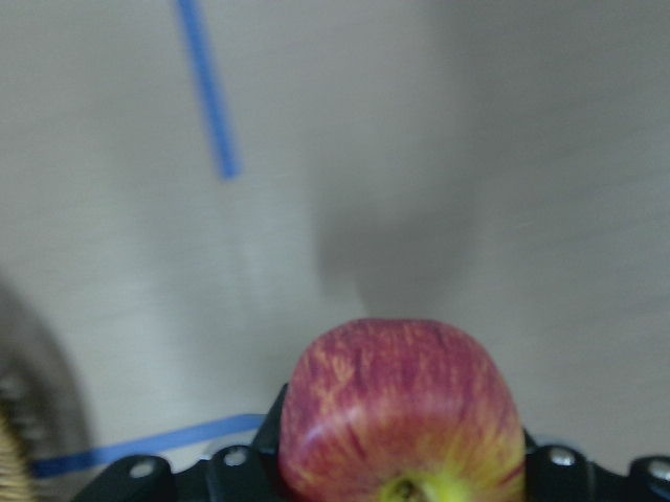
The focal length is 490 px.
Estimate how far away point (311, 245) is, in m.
0.234
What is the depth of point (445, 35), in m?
0.213
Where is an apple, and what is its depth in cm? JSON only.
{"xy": [399, 412], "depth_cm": 10.3}
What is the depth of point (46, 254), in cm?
23.9
